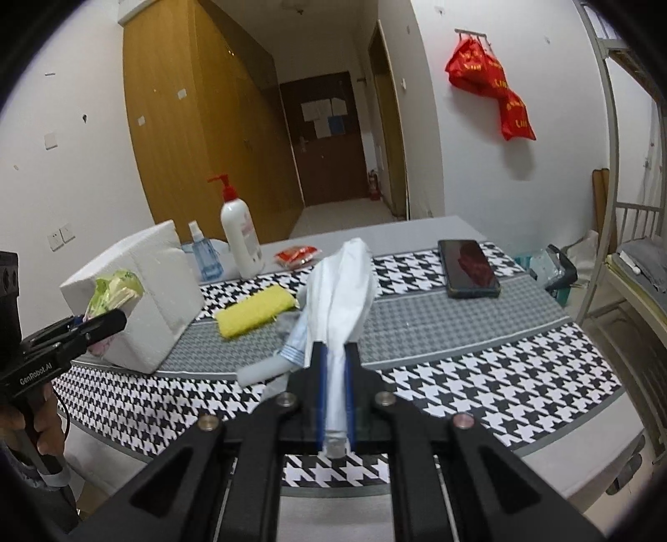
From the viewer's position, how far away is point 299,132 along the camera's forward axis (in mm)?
3298

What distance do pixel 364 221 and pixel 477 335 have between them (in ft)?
9.085

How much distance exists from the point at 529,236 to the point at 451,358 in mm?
1614

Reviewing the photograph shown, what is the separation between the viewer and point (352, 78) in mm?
2809

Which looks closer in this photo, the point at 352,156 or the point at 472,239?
the point at 472,239

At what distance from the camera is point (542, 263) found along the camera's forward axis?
1185 millimetres

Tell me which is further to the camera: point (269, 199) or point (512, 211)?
point (269, 199)

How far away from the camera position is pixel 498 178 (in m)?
1.128

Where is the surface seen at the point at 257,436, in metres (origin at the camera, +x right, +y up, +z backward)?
(-0.022, -0.043, -0.061)

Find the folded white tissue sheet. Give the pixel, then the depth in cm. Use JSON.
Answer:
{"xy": [342, 292], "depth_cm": 13.4}

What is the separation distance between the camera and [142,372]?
27.1 centimetres

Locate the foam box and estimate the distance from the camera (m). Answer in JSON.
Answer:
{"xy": [161, 300], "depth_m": 0.305}

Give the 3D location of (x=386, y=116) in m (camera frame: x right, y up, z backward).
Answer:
(0.548, 1.761, -2.236)

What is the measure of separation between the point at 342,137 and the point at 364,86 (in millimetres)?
880

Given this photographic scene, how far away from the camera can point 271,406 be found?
0.243 ft

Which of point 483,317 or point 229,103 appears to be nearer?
point 483,317

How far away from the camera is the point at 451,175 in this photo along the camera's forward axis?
1.158 meters

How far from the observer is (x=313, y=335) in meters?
0.124

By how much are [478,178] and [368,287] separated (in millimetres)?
1389
